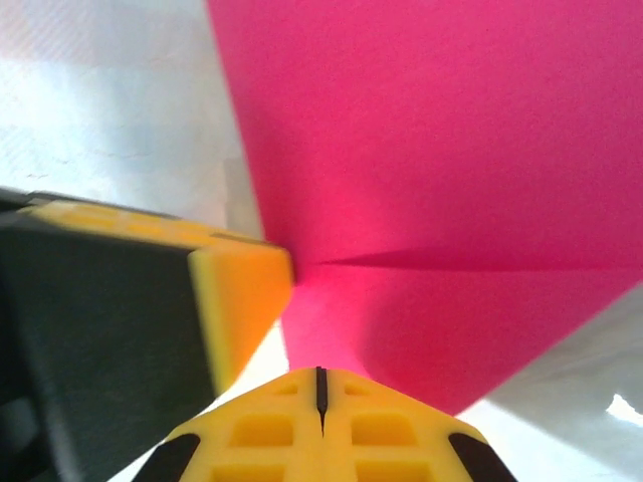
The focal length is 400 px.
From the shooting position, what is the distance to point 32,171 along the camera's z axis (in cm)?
22.3

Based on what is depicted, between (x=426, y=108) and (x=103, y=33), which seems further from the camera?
(x=103, y=33)

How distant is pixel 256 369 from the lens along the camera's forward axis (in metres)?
0.144

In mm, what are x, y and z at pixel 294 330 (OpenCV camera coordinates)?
(-7, 28, 125)

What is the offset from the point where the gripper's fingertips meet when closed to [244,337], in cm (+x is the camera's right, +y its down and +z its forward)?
(-1.9, -1.2, 0.1)

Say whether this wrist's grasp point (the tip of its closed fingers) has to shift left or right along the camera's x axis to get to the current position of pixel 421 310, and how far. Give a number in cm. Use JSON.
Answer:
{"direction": "right", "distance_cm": 2.4}

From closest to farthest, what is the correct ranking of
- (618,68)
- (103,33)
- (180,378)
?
(618,68), (180,378), (103,33)

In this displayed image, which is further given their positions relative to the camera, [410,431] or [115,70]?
[115,70]

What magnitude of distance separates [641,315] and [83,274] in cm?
10.2

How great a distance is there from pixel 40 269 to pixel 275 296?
5.6cm

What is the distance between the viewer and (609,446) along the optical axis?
0.080m

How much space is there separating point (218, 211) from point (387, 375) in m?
0.075

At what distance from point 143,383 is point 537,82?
0.317ft

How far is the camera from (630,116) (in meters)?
0.065

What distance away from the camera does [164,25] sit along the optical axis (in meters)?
0.126

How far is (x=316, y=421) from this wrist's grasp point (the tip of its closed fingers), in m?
0.026

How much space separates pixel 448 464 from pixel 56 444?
74mm

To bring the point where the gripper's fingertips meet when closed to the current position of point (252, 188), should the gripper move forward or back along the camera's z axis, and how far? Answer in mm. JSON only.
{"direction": "forward", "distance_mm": 29}

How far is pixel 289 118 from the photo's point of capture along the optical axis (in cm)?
10.6

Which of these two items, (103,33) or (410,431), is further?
(103,33)

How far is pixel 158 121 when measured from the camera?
141mm

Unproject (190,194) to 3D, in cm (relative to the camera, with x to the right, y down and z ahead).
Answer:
(-4.5, -1.7, 14.1)

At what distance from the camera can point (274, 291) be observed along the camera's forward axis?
0.108 metres

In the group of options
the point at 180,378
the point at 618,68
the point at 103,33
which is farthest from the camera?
the point at 103,33

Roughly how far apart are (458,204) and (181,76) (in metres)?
0.097

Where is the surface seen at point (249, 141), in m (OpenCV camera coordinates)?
(-0.020, -0.030, 0.117)

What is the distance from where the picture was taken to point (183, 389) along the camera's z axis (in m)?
0.086
